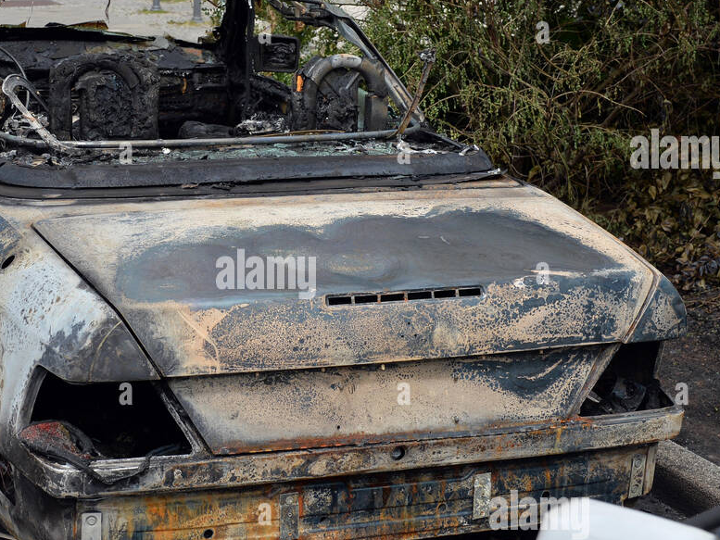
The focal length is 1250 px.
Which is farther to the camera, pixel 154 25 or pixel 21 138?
pixel 154 25

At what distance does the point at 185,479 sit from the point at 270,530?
330 mm

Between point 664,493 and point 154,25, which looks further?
point 154,25

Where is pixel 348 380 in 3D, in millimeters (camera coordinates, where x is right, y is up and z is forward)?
(-30, -301, 3401)

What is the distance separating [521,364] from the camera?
3.59 meters

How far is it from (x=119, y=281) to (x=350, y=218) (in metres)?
0.88

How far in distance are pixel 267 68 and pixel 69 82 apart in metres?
1.46

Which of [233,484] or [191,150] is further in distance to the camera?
[191,150]

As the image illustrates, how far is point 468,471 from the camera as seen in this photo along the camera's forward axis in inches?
141

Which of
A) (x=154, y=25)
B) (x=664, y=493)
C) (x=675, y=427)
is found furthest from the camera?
(x=154, y=25)

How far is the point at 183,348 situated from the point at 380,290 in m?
0.59

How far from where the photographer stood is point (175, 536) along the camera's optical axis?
333 centimetres

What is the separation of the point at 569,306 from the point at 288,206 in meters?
0.97

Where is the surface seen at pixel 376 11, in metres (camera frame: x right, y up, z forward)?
(0.09, 1.48, 7.25)

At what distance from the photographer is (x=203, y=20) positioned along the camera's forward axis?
17.2 metres

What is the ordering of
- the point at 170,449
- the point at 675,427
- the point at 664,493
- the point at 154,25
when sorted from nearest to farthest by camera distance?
the point at 170,449 → the point at 675,427 → the point at 664,493 → the point at 154,25

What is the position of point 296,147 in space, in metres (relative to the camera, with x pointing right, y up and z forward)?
(-0.23, 0.45, 4.58)

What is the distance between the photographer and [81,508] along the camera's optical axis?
127 inches

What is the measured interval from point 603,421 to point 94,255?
1549 millimetres

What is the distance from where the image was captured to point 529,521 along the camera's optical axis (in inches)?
145

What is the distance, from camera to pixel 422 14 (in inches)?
283

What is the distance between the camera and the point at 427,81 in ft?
23.9

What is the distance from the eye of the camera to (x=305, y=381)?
3360 millimetres
